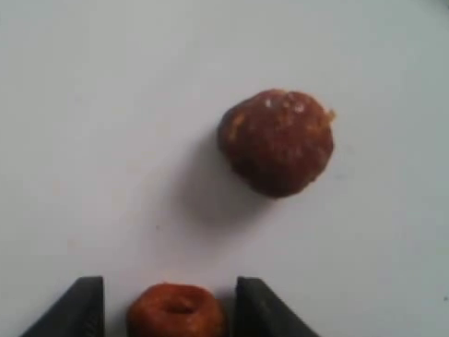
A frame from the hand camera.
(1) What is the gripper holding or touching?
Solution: An orange-red, roundish object is between the gripper's fingers, though it's unclear whether they are touching it.
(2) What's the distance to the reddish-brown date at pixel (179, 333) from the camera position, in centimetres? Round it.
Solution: 11 cm
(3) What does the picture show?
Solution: A blurry close-up shows a roundish reddish-brown object on a pale surface, with an orange-red object between two dark gripper fingers at the bottom edge.
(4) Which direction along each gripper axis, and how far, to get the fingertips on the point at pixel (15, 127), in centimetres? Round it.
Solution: 4 cm left, 4 cm up, 2 cm forward
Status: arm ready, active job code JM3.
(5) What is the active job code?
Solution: The active job code is JM3.
